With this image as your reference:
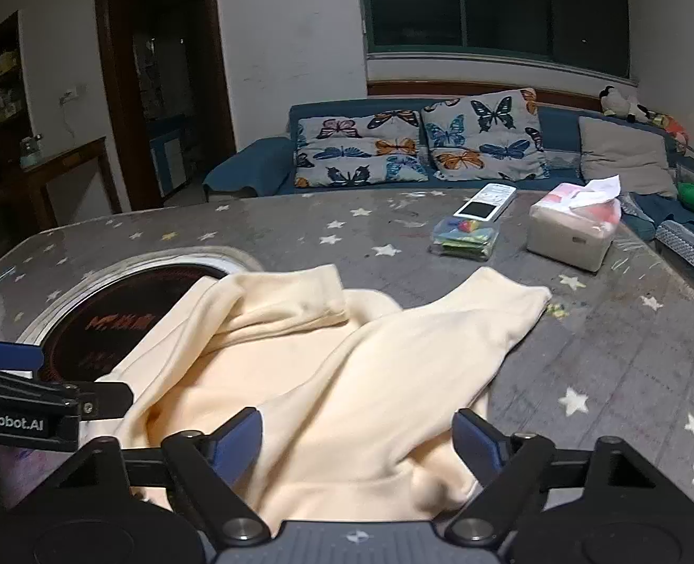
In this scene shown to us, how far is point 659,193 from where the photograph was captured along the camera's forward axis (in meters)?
1.54

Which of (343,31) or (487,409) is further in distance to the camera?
(343,31)

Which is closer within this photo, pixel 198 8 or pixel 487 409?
pixel 487 409

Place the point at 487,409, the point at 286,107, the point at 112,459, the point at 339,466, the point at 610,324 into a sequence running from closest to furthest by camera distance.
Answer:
1. the point at 112,459
2. the point at 339,466
3. the point at 487,409
4. the point at 610,324
5. the point at 286,107

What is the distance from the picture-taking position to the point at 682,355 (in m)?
0.23

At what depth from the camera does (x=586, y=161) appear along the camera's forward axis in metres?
1.73

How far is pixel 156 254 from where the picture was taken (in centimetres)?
48.2

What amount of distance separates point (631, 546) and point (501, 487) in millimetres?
30

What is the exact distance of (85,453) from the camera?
71mm

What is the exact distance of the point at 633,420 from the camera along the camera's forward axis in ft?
0.62

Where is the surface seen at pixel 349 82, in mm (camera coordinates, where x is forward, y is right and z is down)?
(1945, 10, -1090)

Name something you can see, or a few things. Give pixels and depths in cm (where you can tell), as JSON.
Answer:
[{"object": "tissue box", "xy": [571, 230], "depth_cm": 34.8}, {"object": "remote", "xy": [487, 201], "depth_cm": 49.6}, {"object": "cream garment", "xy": [325, 376], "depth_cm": 20.2}, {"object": "counter", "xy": [621, 355], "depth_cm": 24.3}, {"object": "small clear box", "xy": [465, 239]}]

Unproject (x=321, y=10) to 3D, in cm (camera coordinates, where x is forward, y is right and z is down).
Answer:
(173.9, -14.5, -146.8)

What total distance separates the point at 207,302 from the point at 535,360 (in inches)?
9.25

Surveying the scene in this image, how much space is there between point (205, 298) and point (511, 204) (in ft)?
1.44

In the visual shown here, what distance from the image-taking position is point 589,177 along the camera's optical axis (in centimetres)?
171.2

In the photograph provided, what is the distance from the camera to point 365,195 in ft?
1.93
